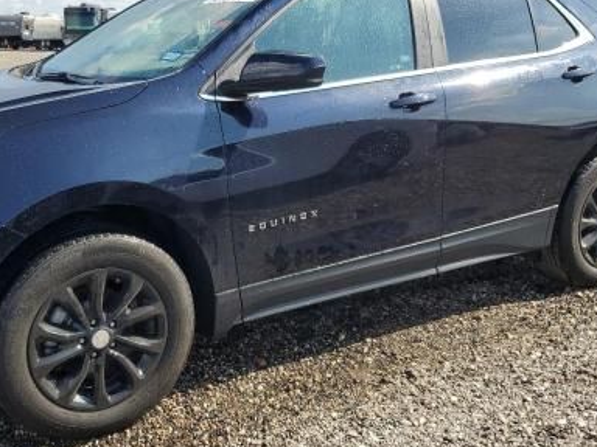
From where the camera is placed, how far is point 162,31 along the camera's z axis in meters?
3.86

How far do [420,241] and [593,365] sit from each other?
952 millimetres

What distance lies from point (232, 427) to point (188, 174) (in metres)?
1.02

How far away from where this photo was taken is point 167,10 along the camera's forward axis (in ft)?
13.6

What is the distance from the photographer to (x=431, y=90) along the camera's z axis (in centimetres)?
393

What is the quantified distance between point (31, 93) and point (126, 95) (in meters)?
0.43

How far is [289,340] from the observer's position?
4185 millimetres

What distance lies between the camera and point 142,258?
3109 mm

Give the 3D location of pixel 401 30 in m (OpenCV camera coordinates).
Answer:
(0.48, -0.91, 3.96)

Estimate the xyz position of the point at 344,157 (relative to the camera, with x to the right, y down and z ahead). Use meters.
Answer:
(0.19, -0.28, 3.61)

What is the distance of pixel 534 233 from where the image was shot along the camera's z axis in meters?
4.57

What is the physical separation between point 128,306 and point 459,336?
1.86 m

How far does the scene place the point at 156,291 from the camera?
3.18 m

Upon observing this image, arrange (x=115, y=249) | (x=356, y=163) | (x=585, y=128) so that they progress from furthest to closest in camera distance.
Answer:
(x=585, y=128) → (x=356, y=163) → (x=115, y=249)

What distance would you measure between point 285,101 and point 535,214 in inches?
68.7

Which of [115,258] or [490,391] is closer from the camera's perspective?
[115,258]

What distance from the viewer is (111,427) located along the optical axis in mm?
3190

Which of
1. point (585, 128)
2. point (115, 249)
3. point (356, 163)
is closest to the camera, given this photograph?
point (115, 249)

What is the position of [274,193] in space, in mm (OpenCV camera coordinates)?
(-99, -124, 3411)

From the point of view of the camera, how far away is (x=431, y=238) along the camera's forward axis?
4041 mm

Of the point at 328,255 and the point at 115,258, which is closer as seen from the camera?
the point at 115,258

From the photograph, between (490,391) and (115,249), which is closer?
(115,249)

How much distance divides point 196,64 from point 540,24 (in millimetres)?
2124
